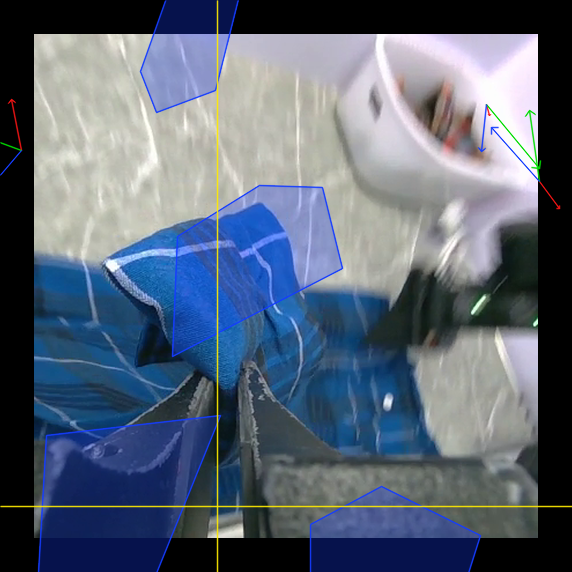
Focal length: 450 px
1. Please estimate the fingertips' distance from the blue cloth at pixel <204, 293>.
2.6cm
